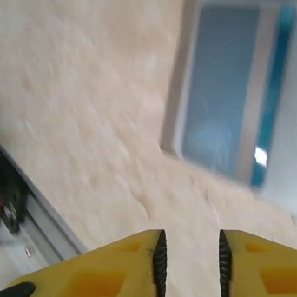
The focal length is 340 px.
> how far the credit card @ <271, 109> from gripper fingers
approx. 3 in
